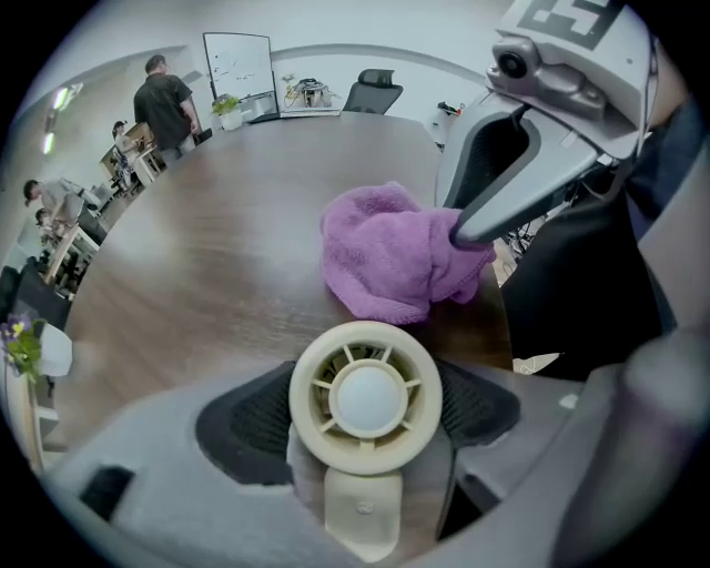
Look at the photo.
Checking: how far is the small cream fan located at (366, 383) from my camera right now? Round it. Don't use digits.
Seven centimetres.
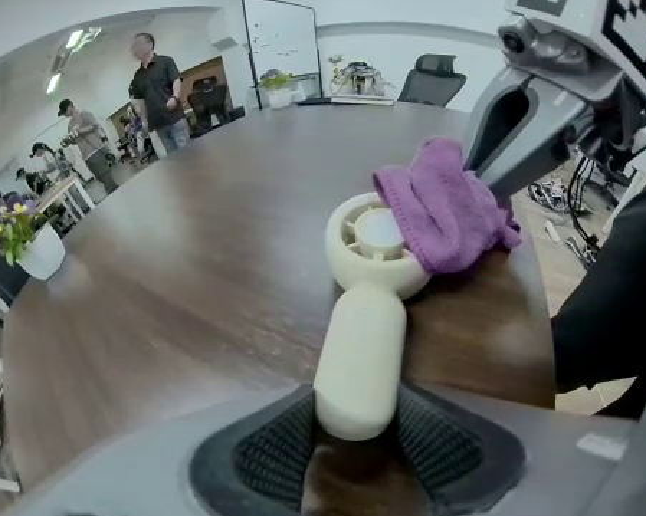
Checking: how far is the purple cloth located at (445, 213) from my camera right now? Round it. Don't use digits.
Twelve centimetres.
